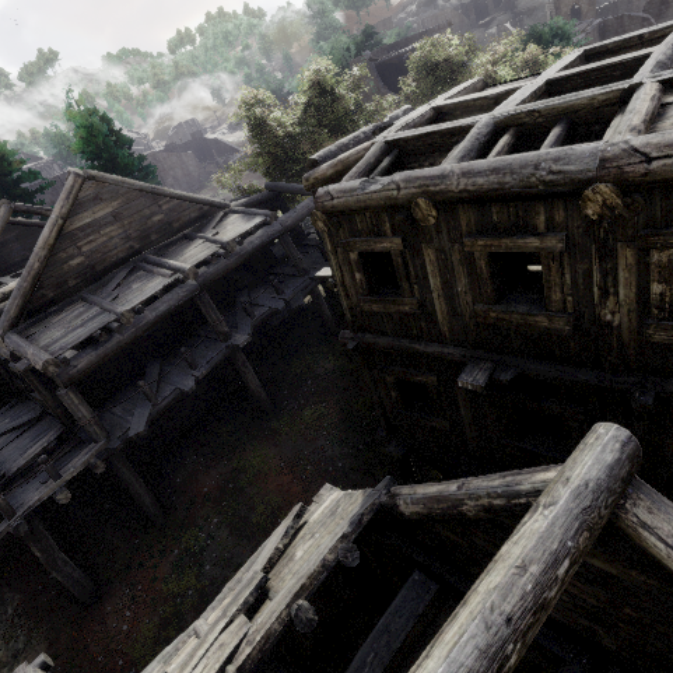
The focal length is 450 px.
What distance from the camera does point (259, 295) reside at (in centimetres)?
1667

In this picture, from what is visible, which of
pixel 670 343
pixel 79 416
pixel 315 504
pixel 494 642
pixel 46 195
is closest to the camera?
pixel 494 642

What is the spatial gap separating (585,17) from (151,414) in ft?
298

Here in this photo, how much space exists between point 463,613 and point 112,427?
12.0 meters

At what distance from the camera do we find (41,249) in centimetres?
1262

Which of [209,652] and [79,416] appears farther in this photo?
[79,416]

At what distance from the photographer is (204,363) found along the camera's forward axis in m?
13.9

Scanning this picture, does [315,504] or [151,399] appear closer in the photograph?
[315,504]

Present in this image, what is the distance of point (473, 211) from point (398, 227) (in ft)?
3.90

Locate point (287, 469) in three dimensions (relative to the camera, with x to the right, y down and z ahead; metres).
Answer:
(-1.52, 4.06, 14.07)

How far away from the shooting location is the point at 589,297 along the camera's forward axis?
5.65m

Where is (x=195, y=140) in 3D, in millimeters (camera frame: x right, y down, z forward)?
(-21617, -30036, 66519)

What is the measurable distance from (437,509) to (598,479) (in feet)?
7.50

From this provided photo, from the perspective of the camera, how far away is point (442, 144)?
7.93 m

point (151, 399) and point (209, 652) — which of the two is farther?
point (151, 399)

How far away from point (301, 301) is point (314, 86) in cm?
989

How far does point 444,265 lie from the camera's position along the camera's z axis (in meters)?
6.81

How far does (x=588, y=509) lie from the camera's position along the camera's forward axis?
345 centimetres

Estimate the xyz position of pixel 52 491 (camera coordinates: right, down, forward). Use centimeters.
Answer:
(-691, 374, 1104)

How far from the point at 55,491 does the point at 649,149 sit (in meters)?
13.2

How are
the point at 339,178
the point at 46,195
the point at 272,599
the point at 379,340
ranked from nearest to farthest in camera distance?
the point at 272,599
the point at 379,340
the point at 339,178
the point at 46,195

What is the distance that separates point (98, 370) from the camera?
13.8m

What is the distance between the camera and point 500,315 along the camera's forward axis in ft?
21.6
